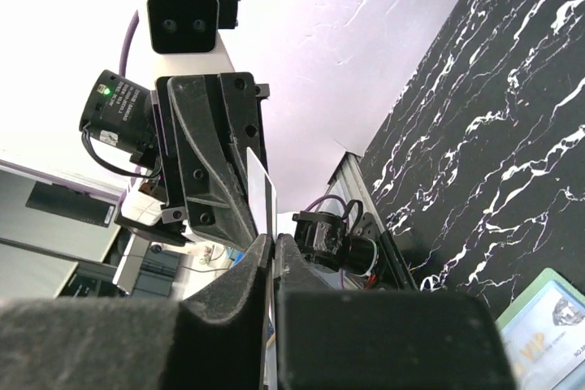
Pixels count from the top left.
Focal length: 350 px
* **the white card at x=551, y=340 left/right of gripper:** Right.
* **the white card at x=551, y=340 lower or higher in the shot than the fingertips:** Lower.
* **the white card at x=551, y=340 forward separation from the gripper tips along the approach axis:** 1.1 cm.
